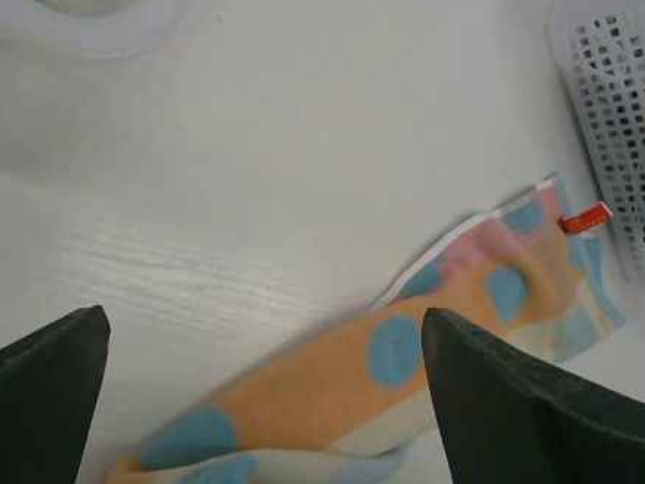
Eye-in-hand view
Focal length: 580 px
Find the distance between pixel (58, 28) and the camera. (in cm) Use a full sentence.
The distance from the camera to pixel (58, 28) is 14.8 centimeters.
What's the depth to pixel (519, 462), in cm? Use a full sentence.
Pixel (519, 462) has a depth from the camera of 8.9 centimeters.
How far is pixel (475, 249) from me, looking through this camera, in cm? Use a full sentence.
The camera is separated from pixel (475, 249) by 42.6 centimeters.
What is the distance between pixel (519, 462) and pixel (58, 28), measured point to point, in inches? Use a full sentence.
Measured point to point, pixel (519, 462) and pixel (58, 28) are 5.7 inches apart.
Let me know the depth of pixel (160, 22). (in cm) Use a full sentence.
Pixel (160, 22) appears at a camera distance of 16.9 centimeters.
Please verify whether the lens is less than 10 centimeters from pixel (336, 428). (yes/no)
No
